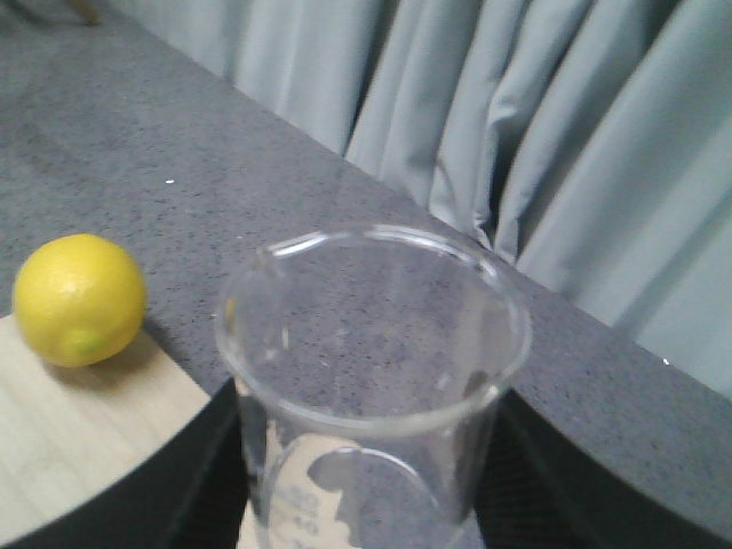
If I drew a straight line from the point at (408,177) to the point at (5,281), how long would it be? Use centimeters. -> ~36.9 cm
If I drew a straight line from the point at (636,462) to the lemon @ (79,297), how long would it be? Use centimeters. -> ~37.3 cm
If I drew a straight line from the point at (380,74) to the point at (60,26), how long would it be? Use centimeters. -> ~42.4 cm
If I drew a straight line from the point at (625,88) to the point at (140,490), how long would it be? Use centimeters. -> ~45.4 cm
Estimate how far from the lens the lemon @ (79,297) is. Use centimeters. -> ~27.9 cm
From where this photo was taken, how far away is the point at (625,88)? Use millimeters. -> ~433 mm
